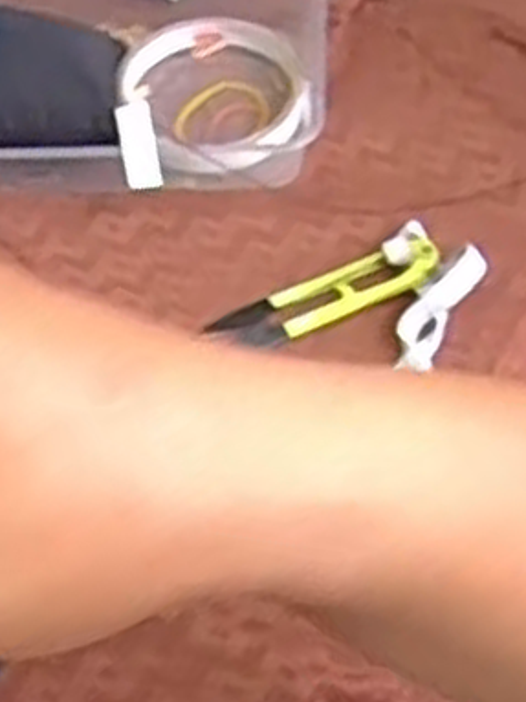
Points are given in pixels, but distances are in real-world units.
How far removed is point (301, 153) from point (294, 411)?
37.0cm

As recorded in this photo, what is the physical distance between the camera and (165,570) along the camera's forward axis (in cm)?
19.8

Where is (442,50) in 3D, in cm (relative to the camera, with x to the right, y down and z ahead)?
(8.2, -13.6, 60.8)

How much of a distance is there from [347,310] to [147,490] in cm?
34.2

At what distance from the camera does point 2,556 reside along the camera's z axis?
0.186 metres

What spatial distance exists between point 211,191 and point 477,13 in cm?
16.4

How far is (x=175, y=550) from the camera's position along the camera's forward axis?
0.647 feet

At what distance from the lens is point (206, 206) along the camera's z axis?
1.857 feet

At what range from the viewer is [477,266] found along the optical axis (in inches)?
20.49

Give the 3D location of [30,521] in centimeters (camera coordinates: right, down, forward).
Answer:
(-3.3, 2.4, 18.6)

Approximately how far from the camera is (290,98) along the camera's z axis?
595mm

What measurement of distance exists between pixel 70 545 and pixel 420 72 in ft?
1.464

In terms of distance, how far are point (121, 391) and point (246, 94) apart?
1.392ft

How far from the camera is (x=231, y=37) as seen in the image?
0.618m

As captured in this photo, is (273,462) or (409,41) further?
(409,41)

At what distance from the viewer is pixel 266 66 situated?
60.9cm

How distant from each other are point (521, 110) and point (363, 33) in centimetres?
8.2

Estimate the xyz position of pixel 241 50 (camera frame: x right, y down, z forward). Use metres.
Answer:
(-0.010, -0.138, 0.616)

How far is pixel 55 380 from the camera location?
19.0cm
